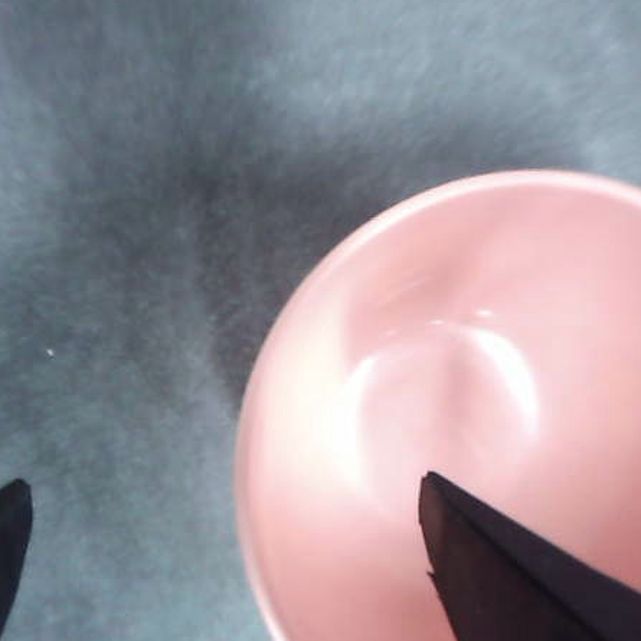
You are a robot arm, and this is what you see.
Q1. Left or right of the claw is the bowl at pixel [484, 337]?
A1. right

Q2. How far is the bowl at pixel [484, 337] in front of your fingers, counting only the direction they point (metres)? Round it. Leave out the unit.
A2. 0.06

